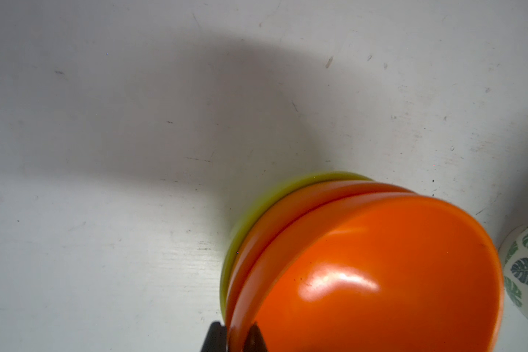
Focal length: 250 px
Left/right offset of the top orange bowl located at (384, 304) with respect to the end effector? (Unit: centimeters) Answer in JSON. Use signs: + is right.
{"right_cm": 7.6}
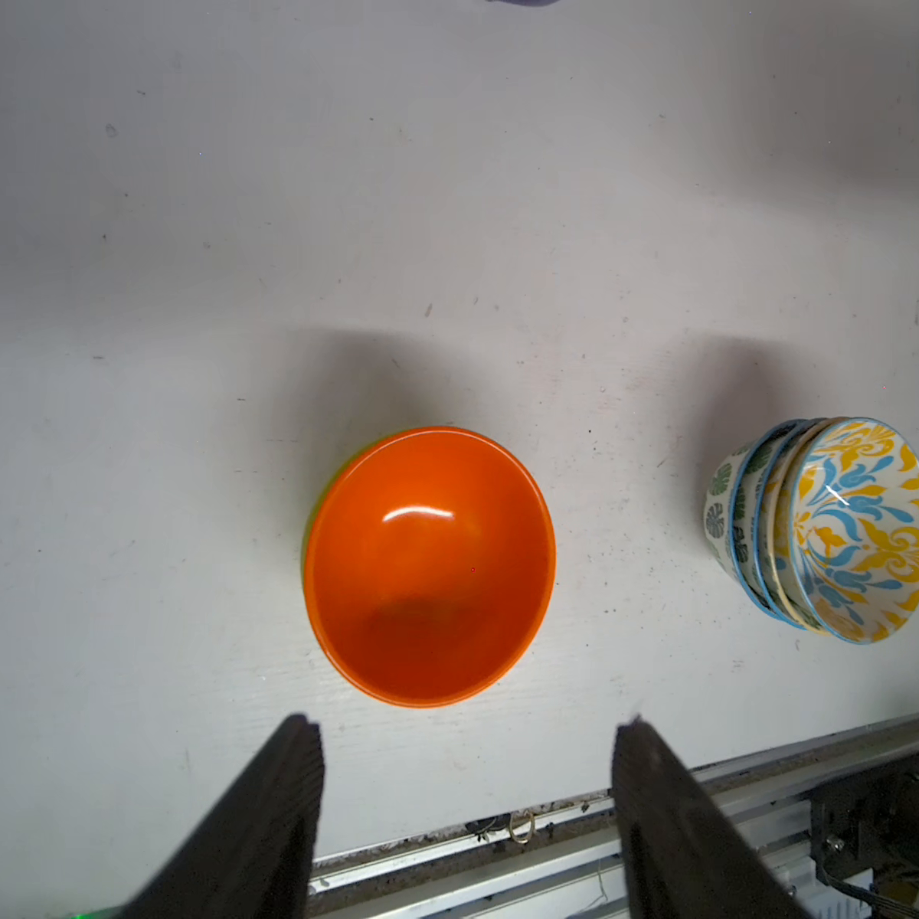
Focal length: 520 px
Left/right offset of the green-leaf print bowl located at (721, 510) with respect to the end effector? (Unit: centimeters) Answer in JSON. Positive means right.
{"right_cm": 15.5}
